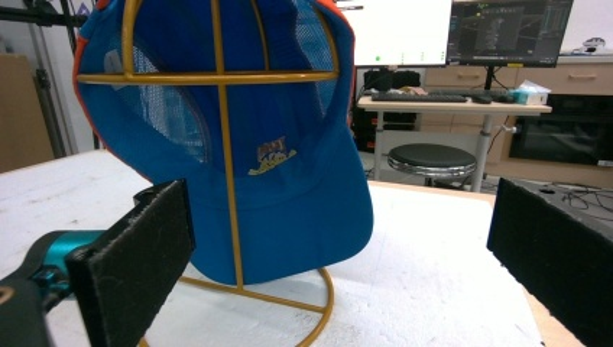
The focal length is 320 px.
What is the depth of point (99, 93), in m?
0.190
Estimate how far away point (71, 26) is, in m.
1.201
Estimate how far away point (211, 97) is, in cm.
21.9
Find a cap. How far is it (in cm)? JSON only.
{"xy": [289, 165], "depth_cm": 24.3}
